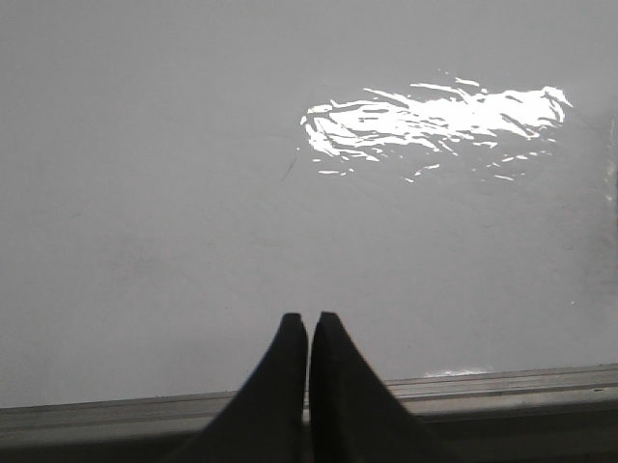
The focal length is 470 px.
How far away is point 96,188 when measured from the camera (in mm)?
287

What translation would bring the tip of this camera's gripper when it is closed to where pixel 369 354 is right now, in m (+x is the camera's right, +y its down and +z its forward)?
(0.033, 0.044, 0.141)

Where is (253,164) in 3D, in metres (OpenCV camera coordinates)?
(-0.035, -0.030, 0.293)

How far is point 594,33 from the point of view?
32.0 cm

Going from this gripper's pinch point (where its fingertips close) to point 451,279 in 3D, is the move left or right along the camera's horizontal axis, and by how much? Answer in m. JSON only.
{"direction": "right", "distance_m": 0.080}

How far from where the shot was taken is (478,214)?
28.1cm

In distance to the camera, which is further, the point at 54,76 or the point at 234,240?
the point at 54,76

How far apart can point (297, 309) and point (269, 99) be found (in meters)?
0.14

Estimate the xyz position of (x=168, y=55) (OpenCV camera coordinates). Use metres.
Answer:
(-0.094, -0.104, 0.318)

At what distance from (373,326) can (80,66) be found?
9.79 inches

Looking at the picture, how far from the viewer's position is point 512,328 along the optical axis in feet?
0.85

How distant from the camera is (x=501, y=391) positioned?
0.817ft

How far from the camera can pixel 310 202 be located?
285 millimetres

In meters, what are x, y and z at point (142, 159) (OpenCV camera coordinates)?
(-0.103, -0.032, 0.294)

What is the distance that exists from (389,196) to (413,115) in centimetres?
5.8

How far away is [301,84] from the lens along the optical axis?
31.1 cm

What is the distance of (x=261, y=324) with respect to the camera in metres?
0.26

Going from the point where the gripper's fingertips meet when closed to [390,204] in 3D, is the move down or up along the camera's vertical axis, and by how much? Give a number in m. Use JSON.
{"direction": "up", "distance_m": 0.037}

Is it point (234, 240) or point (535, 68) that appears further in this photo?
point (535, 68)

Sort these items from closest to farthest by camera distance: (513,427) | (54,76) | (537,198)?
(513,427) → (537,198) → (54,76)

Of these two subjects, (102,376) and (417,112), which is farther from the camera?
(417,112)

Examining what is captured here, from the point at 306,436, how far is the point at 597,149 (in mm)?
246

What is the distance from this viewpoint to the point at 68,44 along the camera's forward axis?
12.54 inches

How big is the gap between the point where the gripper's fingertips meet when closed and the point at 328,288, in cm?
15.3

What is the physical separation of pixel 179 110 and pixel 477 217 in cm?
19.6

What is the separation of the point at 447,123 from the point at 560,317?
0.13m

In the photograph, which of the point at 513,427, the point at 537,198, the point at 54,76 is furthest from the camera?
the point at 54,76
